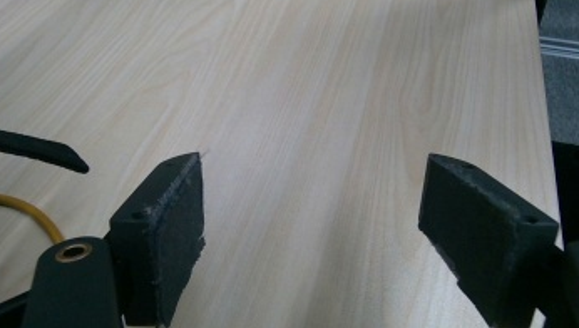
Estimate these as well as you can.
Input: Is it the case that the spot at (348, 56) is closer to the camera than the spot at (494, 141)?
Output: no
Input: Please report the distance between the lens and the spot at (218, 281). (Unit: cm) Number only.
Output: 16.9
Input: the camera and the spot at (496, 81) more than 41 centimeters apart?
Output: no
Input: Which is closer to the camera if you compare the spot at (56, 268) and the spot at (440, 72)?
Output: spot at (56, 268)
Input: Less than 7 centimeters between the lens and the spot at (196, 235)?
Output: no
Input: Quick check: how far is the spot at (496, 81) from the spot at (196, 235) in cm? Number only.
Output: 22.4
